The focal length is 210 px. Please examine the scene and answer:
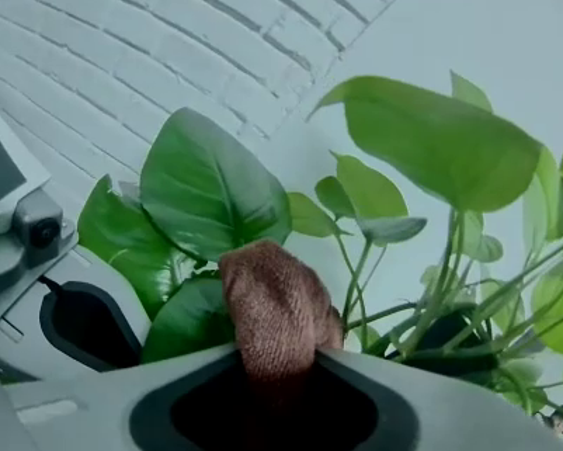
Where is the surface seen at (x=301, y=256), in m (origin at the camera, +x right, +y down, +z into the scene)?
(0.043, 0.067, 0.453)

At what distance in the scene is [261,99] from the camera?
0.31 m

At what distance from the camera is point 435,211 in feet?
1.36

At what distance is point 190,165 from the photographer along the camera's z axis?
0.542 ft

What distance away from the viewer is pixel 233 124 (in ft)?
1.08

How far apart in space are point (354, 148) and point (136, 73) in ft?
1.29

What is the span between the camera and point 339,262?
0.47 m

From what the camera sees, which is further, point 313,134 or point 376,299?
point 376,299

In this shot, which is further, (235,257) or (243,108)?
(243,108)

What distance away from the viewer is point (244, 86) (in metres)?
0.30

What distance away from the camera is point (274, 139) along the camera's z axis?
345 millimetres

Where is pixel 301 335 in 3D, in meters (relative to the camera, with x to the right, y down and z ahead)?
(0.008, 0.046, 0.082)

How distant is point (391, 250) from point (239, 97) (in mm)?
444

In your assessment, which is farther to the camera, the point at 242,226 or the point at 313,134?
the point at 313,134

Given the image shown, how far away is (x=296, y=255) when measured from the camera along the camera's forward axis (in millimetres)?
451

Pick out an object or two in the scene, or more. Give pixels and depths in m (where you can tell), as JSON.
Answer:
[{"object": "brown cloth", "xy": [277, 304], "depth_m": 0.086}, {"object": "white brick wall", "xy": [180, 2]}, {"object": "potted plant", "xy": [212, 183], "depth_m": 0.168}]

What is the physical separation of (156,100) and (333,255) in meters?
0.45

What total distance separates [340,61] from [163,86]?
288mm
